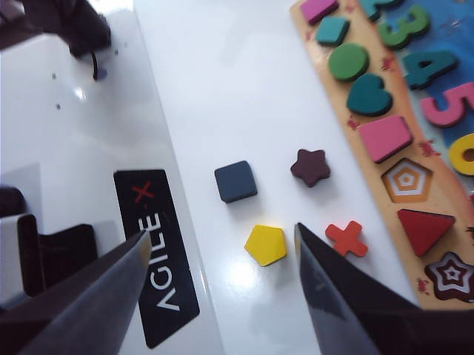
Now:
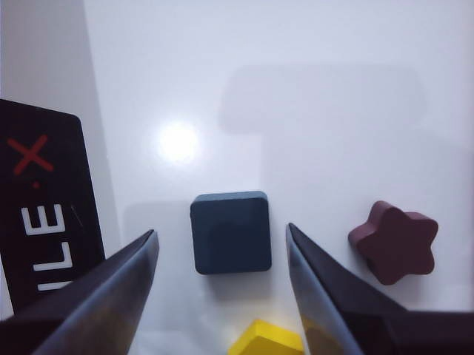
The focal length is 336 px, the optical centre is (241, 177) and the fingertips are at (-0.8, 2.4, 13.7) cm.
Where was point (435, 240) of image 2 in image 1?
[325, 158]
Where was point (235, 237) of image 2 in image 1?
[236, 178]
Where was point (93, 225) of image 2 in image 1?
[174, 220]
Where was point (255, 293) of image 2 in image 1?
[253, 212]
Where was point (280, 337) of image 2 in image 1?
[268, 227]
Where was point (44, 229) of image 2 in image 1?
[150, 228]
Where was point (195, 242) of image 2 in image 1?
[218, 186]
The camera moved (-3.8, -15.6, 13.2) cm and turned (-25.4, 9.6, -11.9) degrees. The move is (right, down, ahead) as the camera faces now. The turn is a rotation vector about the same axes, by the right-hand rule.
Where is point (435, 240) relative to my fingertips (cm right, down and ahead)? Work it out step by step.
Match in image 1: (325, 158)
Lens distortion: small
Corrected for the turn = (325, 158) rotated by (25.4, -9.6, 11.9) degrees = (292, 12)
Disparity in y = 12 − 240 = -228 px
Pixels from centre = 12 − 177 = -165 px
Depth = (focal length × move down − pixels from centre × move ahead) / disparity = (336 × (-15.6) − (-165) × 13.2) / (-228) = (-5241.6 − (-2178)) / (-228) = -3063.6 / (-228) = 13.4 cm
Right of the camera = (x − centre x) × depth / focal length = (435 − 241) × 13.4 / 336 = 7.7 cm
Down from the camera = (y − centre y) × depth / focal length = (240 − 177) × 13.4 / 336 = 2.5 cm
From the fingertips = (right, down, depth) − fingertips = (7.7, 2.5, 13.4) − (-0.8, 2.4, 13.7) = (8.5, 0.1, -0.3) cm
Is that point where the fingertips would close? no
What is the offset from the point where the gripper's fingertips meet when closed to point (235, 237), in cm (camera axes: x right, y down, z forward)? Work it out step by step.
Match in image 1: (236, 178)
Lens distortion: small
Corrected for the turn = (236, 178) rotated by (25.4, -9.6, 11.9) degrees = (192, 10)
Disparity in y = 10 − 237 = -227 px
Pixels from centre = 10 − 177 = -167 px
Depth = (focal length × move down − pixels from centre × move ahead) / disparity = (336 × (-15.6) − (-167) × 13.2) / (-227) = (-5241.6 − (-2204.4)) / (-227) = -3037.2 / (-227) = 13.4 cm
Right of the camera = (x − centre x) × depth / focal length = (235 − 241) × 13.4 / 336 = -0.2 cm
Down from the camera = (y − centre y) × depth / focal length = (237 − 177) × 13.4 / 336 = 2.4 cm
From the fingertips = (right, down, depth) − fingertips = (-0.2, 2.4, 13.4) − (-0.8, 2.4, 13.7) = (0.6, 0.0, -0.3) cm
Is that point where the fingertips would close? yes
